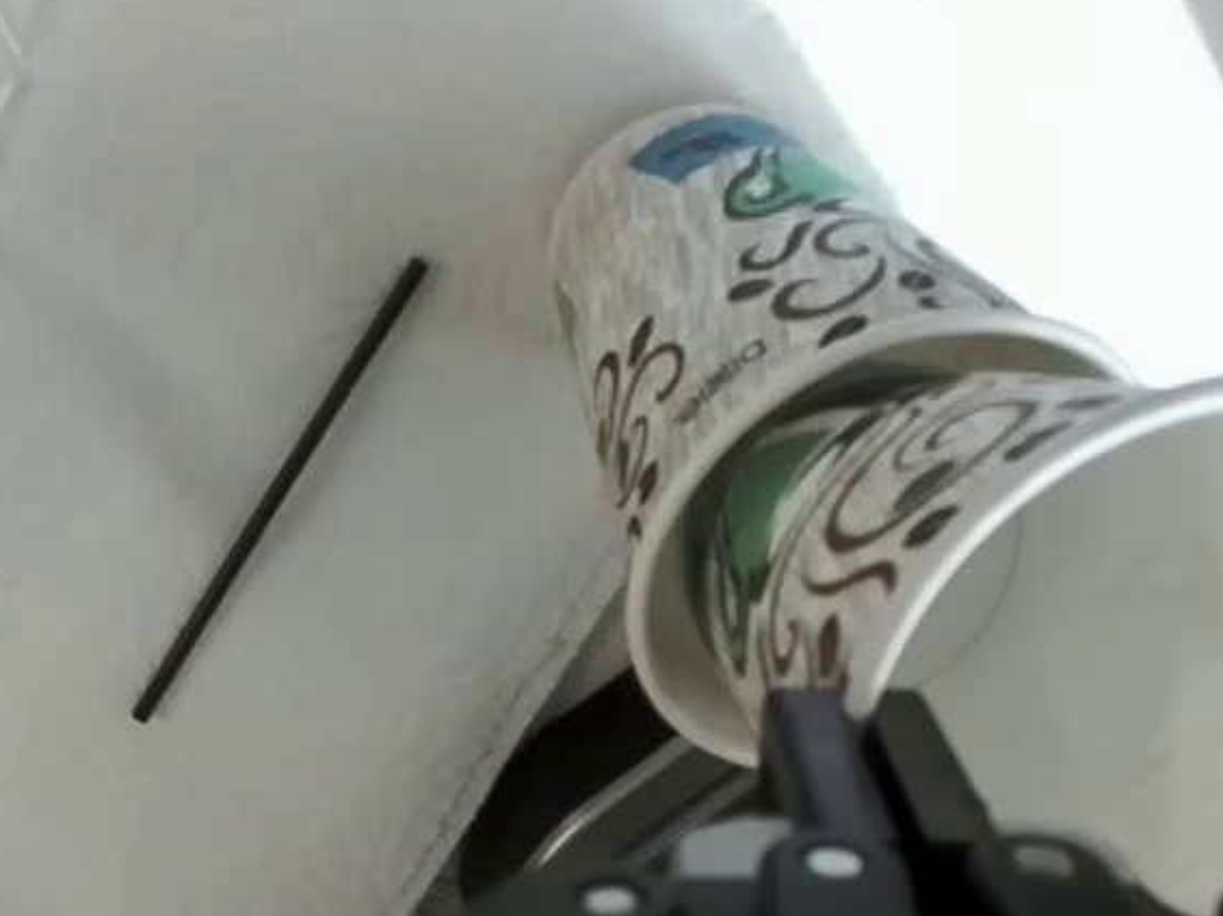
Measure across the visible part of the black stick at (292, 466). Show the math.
Real span ≈ 12.2 cm
Edges: (135, 720), (422, 258)
Apparent span = √((422 − 135)² + (720 − 258)²) = 544 px
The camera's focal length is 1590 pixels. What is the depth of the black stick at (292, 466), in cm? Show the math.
Depth = focal length × real span / apparent span = 1590 × 12.2 / 544 = 35.7 cm
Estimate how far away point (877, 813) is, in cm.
13.9
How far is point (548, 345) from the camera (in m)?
0.340
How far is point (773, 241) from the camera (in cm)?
24.5
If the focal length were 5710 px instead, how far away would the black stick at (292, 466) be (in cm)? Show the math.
Depth = focal length × real span / apparent span = 5710 × 12.2 / 544 = 128.1 cm
